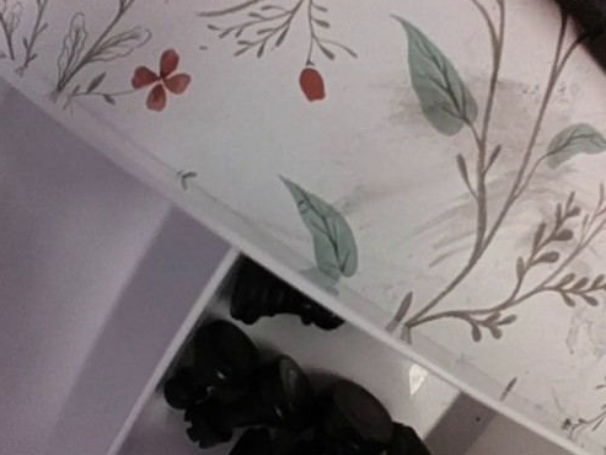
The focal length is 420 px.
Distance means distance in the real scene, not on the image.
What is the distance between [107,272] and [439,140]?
0.084m

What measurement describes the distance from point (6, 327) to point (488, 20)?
152 mm

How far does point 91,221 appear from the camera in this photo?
9.2cm

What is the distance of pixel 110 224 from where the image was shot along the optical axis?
0.092 m

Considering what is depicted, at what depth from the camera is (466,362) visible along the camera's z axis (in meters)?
0.097

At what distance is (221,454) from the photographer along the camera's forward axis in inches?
3.70

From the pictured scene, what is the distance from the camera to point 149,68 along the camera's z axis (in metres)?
0.092

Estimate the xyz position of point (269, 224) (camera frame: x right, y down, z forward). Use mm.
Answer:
(-7, -1, 93)

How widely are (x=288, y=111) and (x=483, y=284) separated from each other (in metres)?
0.063

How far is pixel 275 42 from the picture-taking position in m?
0.092

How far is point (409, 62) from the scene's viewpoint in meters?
0.092

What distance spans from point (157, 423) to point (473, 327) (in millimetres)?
83

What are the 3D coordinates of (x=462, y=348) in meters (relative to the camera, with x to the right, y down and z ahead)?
(0.040, 0.030, 0.097)

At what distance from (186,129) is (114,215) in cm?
2.6

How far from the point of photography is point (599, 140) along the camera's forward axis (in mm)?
94

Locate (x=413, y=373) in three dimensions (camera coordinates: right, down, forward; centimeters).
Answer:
(2.7, 3.5, 9.5)

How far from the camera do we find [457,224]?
0.095 m

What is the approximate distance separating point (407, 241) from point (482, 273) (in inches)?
0.84
